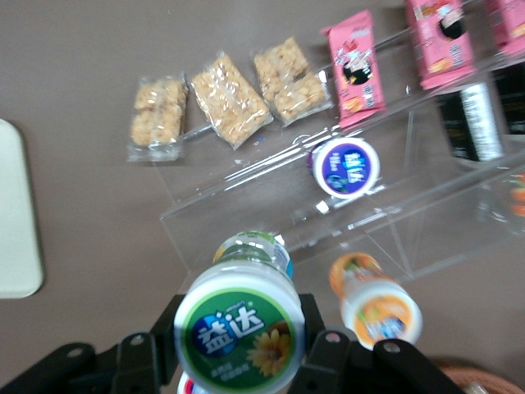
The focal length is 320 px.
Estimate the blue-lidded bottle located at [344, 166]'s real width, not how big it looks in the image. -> approximately 5.8 centimeters
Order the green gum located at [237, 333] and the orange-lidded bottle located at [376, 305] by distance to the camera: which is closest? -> the green gum
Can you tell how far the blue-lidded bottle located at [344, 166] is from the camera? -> approximately 27.7 centimeters
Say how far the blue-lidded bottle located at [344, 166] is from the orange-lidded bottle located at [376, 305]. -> approximately 11.7 centimeters
